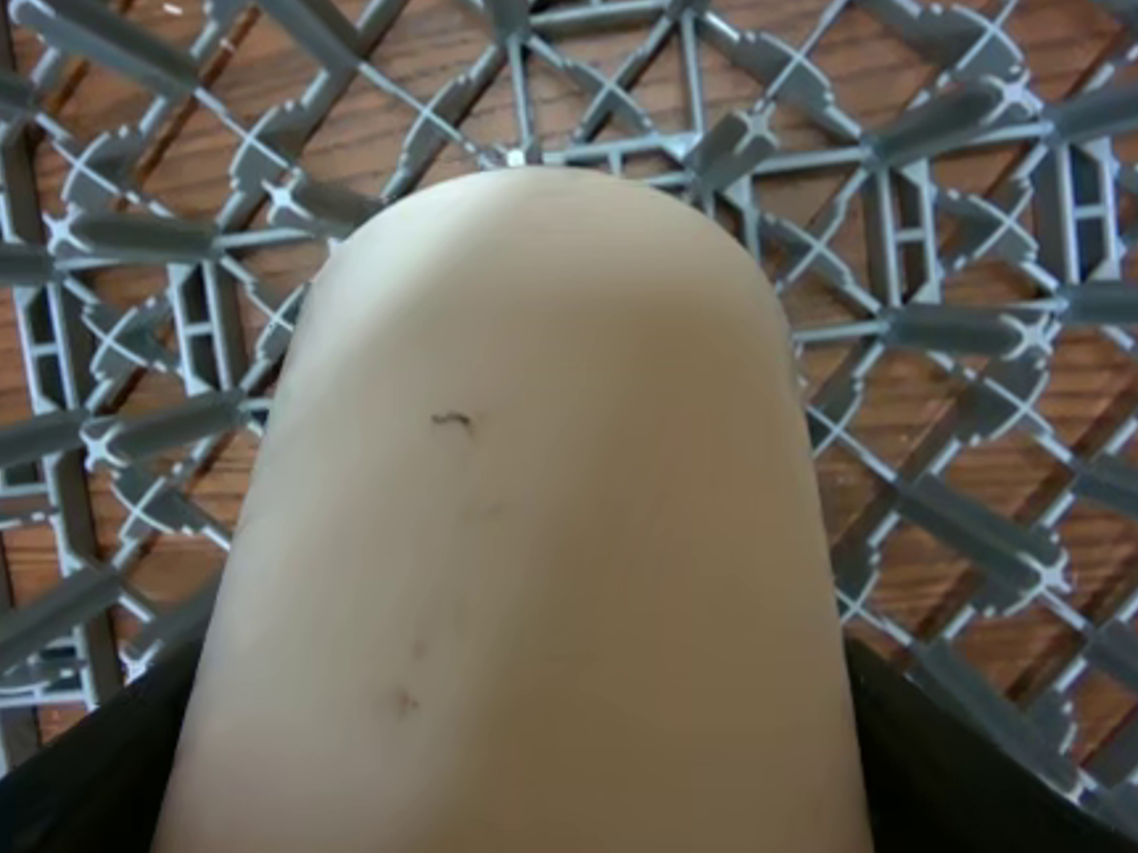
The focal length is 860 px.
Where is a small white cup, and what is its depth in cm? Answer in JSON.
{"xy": [537, 511], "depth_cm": 7.2}
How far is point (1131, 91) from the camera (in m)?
0.228
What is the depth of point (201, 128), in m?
0.269
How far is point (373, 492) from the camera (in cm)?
7.5
